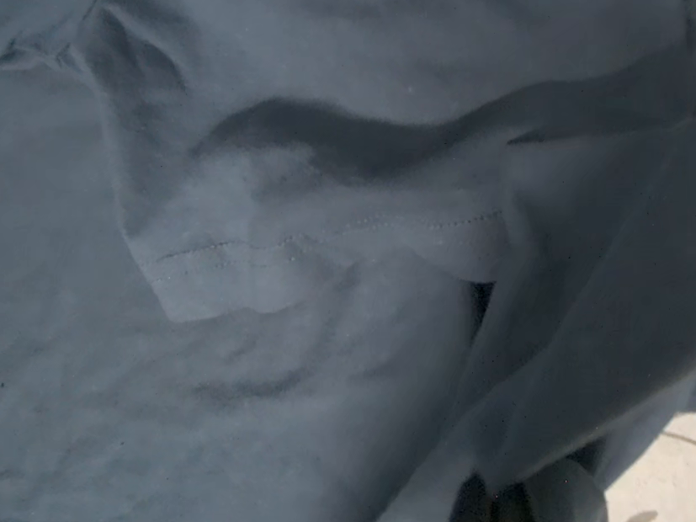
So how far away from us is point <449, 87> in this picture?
roughly 0.16 m

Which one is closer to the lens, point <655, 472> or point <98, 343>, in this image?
point <655, 472>

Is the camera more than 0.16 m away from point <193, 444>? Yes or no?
yes

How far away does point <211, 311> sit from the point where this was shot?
roughly 0.22 m

